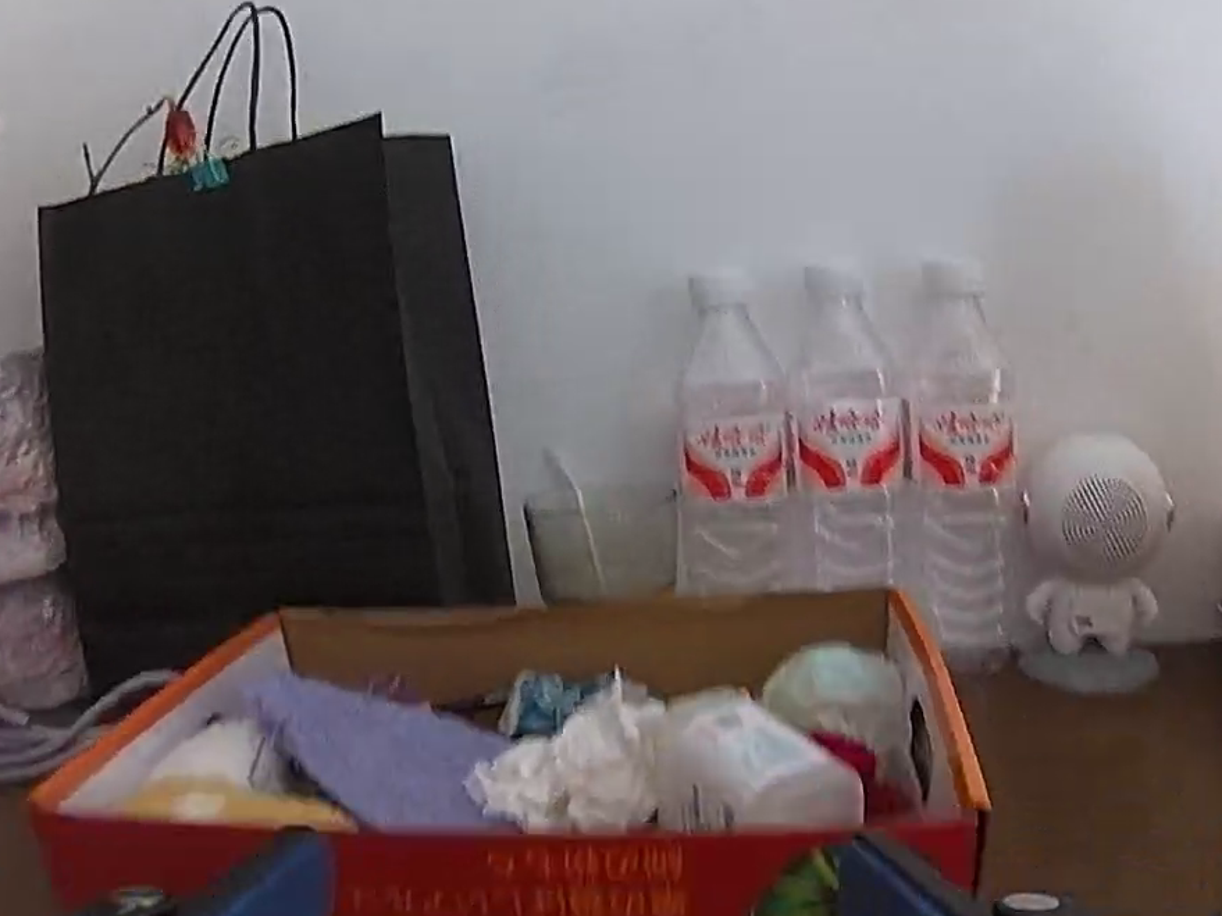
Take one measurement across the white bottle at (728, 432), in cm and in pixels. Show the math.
Real span: about 5.7 cm
Opposite edges: (680, 432), (787, 432)
Span in pixels = 787 - 680 = 107 px
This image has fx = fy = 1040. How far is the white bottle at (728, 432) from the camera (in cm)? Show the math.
Depth = focal length * real span / span in pixels = 1040 * 5.7 / 107 = 55.4 cm
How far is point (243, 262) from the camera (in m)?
0.51
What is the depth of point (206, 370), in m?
0.53
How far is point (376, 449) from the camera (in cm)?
51.3
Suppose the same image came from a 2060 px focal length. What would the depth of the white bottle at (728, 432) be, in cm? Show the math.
Depth = focal length * real span / span in pixels = 2060 * 5.7 / 107 = 109.7 cm
